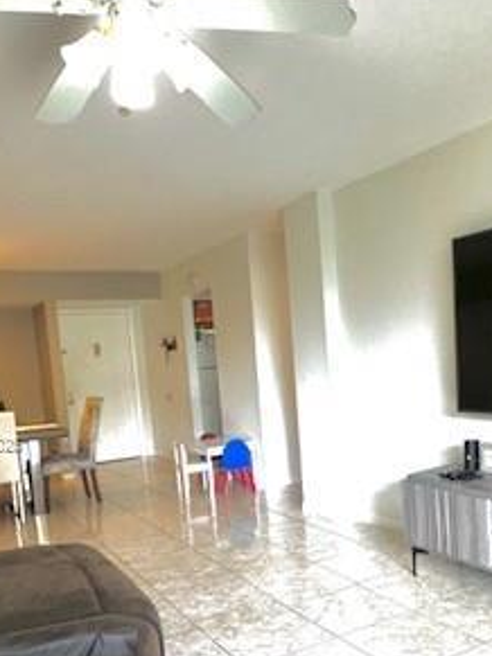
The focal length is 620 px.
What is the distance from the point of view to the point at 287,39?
242cm

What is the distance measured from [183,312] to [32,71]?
4.55 m

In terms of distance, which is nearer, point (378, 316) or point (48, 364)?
point (378, 316)

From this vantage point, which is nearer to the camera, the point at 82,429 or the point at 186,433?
the point at 82,429

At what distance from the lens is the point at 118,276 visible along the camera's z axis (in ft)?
24.2

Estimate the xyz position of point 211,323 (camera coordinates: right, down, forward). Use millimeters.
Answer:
(-360, 14, 7068)

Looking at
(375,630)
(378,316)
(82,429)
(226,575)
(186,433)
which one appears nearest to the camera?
(375,630)

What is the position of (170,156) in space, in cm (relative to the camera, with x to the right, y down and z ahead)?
(-40, -90, 373)

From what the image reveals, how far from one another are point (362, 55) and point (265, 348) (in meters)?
3.36

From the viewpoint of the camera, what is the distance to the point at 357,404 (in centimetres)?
431

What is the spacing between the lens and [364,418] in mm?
4238

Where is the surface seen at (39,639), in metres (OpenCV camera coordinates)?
(-0.61, 0.93, 1.75)

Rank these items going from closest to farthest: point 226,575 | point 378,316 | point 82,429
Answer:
point 226,575
point 378,316
point 82,429

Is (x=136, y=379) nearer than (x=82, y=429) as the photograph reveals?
No

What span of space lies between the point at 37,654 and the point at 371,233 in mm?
3219

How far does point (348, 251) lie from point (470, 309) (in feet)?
4.22

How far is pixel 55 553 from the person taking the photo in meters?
2.55

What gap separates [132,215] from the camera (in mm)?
5003

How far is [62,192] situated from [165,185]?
0.66 metres

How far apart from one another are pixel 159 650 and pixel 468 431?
218 cm

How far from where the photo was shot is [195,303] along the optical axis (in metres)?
7.13

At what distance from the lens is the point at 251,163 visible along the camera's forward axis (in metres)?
3.89

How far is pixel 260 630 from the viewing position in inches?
102
